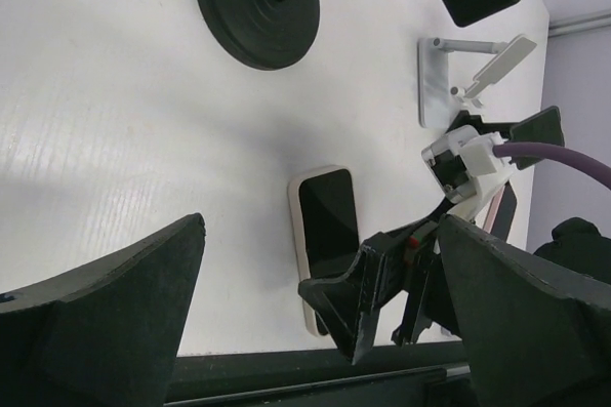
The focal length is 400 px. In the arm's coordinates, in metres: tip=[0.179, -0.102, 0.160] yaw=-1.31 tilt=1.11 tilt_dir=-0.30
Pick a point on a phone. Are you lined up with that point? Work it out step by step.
Phone: pixel (321, 198)
Going straight down, the gripper lands at: (147, 200)
Error right in the picture ≈ 0.150 m
Error up in the picture ≈ -0.007 m
Picture right, in the arm's axes = (cos(yaw), sin(yaw)) = (cos(-1.31), sin(-1.31)) = (0.258, -0.966)
Picture up, in the arm's axes = (-sin(yaw), cos(yaw)) = (0.966, 0.258)
Move = error right × picture right + error up × picture up = 0.150 × (0.258, -0.966) + (-0.007) × (0.966, 0.258) = (0.032, -0.147) m
New position = tip + move = (0.179, -0.102) + (0.032, -0.147) = (0.211, -0.249) m
Length of the move = √(0.032² + (-0.147)²) = 0.150 m
Lined up (within 0.02 m)? 0.150 ≥ 0.02, so no
